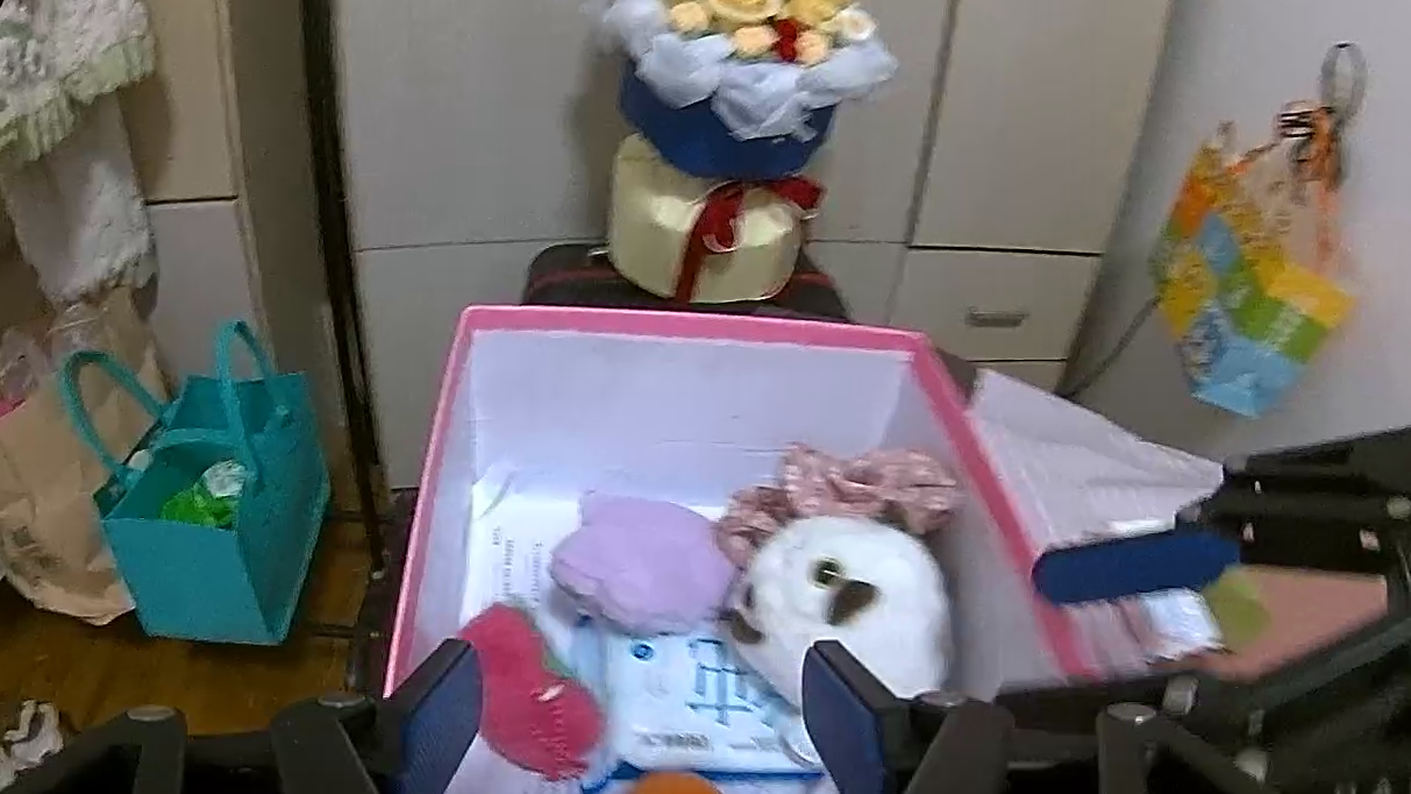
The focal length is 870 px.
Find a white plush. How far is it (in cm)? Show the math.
Location: (866, 585)
Endpoints: (726, 617), (946, 599)
Apparent span = √((946 - 726)² + (617 - 599)²) = 221 px
True span ≈ 8.0 cm
Distance from the camera = focal length × true span / apparent span = 870 × 8.0 / 221 = 31.5 cm
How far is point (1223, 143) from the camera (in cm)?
78.1
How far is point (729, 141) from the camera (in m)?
0.710
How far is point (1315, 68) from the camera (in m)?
0.683
